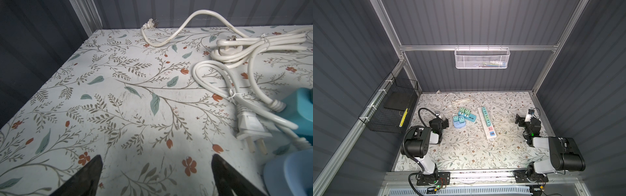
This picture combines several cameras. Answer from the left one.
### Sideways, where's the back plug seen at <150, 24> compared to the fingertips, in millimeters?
15 mm to the left

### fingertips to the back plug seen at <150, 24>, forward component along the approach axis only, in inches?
13.4 in

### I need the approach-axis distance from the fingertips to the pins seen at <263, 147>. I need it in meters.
0.021 m

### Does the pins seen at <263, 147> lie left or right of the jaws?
right

